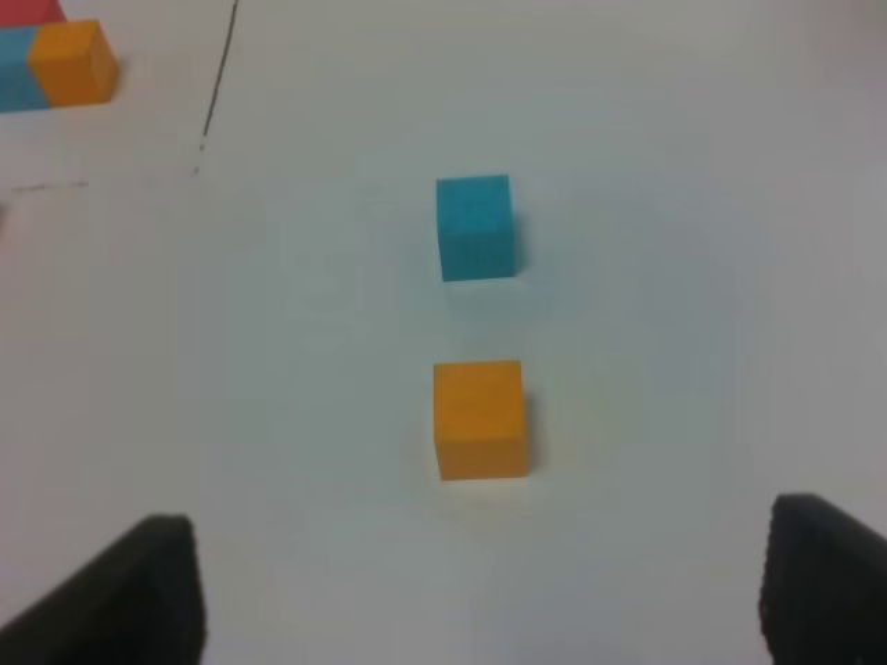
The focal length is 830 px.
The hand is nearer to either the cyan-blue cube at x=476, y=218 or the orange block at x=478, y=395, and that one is the orange block.
